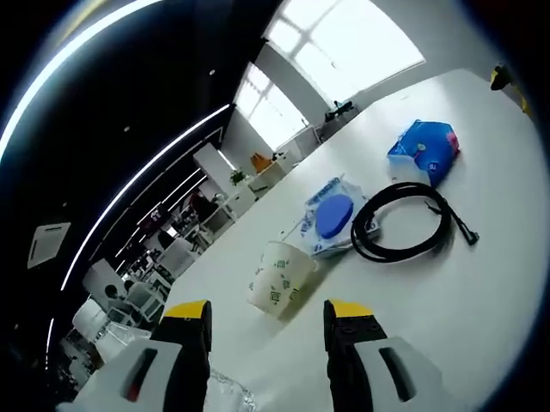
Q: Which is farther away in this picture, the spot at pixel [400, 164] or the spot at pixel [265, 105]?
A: The spot at pixel [265, 105]
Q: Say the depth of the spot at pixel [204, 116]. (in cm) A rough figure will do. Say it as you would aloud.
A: Four hundred three centimetres
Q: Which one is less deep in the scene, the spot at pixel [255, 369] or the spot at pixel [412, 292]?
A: The spot at pixel [412, 292]
